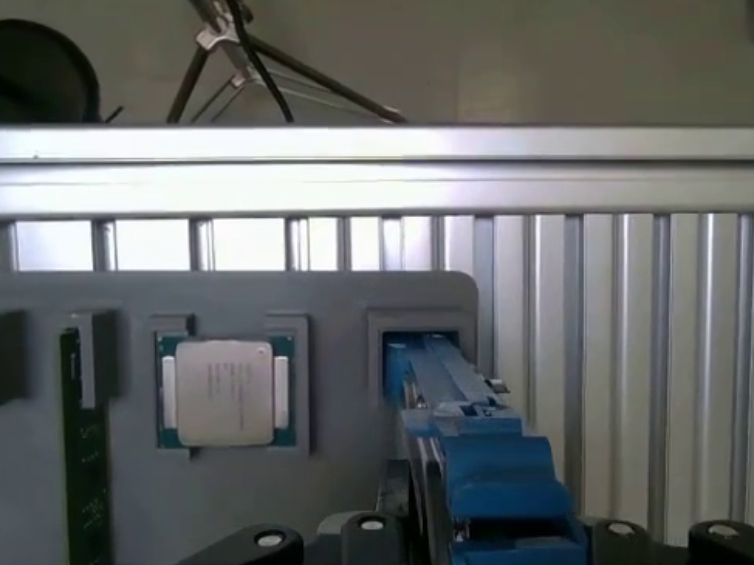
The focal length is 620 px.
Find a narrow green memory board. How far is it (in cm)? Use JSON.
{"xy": [84, 426], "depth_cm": 23.4}
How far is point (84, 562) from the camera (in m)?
0.23
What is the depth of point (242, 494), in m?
0.26
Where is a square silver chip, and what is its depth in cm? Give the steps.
Pixel: (225, 387)
Opposite edges: (224, 341), (224, 446)
Span in pixels = 446 − 341 = 105 px
Actual span ≈ 4.3 cm
Depth = focal length × actual span ÷ span in pixels = 620 × 4.3 ÷ 105 = 25.4 cm
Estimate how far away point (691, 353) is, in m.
0.28
